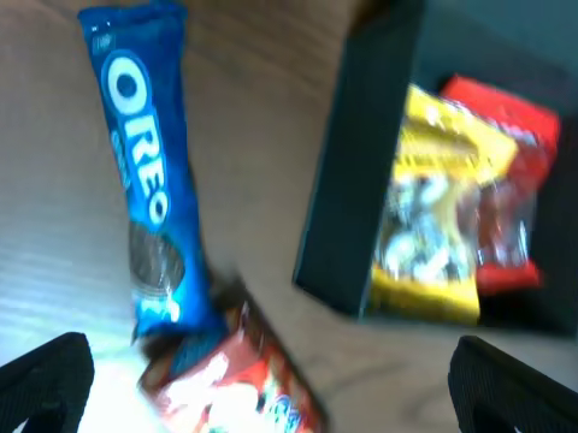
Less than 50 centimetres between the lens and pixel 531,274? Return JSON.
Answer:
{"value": true}
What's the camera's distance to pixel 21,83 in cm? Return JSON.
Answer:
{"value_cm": 20.1}
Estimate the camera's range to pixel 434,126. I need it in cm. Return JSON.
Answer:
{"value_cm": 26.2}
